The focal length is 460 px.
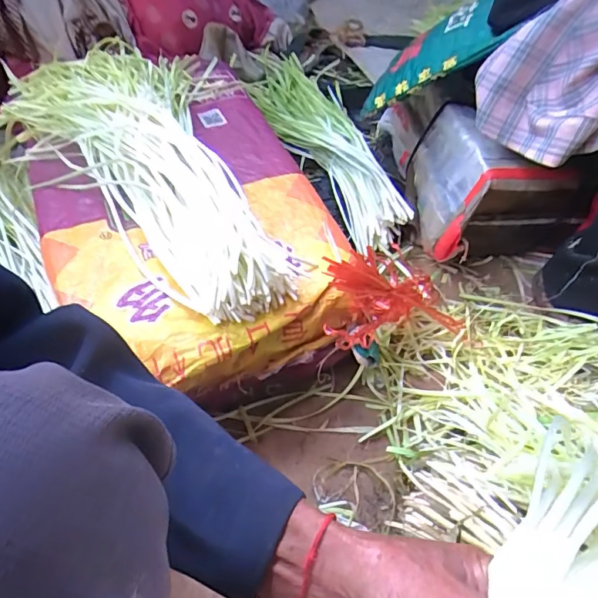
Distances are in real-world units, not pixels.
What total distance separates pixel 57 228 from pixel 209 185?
0.709ft

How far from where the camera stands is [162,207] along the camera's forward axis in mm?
612

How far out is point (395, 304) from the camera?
659mm

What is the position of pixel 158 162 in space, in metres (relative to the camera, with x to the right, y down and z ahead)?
(-0.182, -0.177, 0.601)

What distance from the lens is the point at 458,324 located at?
741 millimetres

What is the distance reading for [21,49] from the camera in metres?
1.085

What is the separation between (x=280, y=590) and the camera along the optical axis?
231mm

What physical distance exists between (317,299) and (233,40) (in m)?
0.944

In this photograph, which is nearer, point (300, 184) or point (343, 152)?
point (300, 184)

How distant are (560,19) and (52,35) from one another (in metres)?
1.034

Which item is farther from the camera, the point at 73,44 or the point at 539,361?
the point at 73,44

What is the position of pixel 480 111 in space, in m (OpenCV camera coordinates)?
(0.265, -0.274, 0.678)

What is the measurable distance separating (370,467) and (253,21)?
1176mm

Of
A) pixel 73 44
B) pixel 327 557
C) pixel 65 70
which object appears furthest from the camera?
pixel 73 44

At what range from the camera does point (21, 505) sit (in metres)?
0.088

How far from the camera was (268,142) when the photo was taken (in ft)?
2.534

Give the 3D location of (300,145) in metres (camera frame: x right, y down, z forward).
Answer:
(0.004, -0.332, 1.003)

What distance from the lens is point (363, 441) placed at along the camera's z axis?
616mm

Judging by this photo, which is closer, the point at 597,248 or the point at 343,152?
the point at 597,248

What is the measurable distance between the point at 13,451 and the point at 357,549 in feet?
0.585

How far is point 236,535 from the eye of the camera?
0.783 ft

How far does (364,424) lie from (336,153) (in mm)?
560

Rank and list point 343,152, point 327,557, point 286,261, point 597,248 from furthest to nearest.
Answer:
point 343,152 > point 597,248 > point 286,261 > point 327,557
